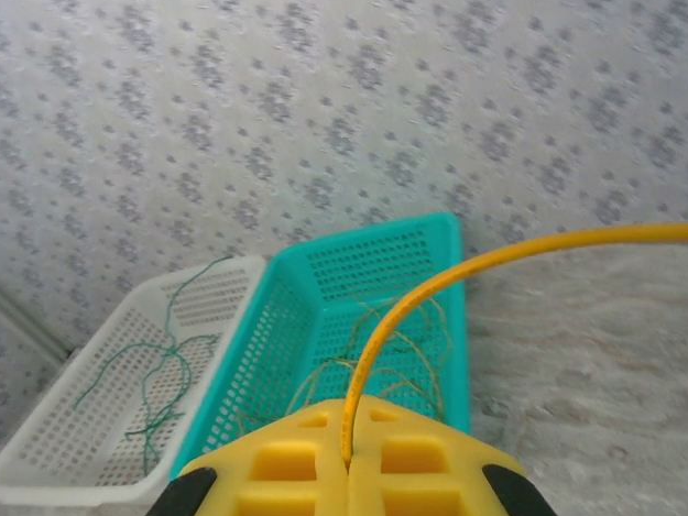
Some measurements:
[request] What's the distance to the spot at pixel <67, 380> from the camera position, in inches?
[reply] 22.3in.
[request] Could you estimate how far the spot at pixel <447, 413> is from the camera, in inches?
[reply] 16.9in.
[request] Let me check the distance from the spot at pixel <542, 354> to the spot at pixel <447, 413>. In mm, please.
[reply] 119mm.
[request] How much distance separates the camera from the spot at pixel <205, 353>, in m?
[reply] 0.661m.
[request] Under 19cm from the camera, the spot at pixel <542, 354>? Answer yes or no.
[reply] No.
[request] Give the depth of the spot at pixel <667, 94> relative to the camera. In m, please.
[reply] 0.447m.
